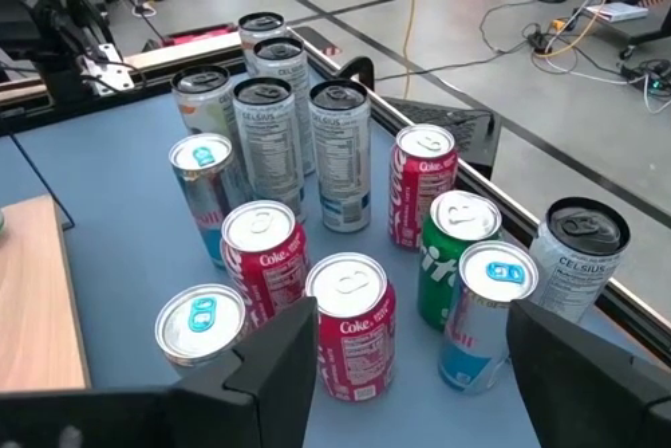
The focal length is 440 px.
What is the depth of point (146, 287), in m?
0.44
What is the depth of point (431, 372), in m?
0.38
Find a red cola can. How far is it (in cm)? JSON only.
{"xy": [265, 256], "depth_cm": 31.2}
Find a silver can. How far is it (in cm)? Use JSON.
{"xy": [497, 272], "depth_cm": 28.4}
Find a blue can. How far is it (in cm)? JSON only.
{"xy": [206, 168], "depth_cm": 35.7}
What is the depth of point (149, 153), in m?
0.59
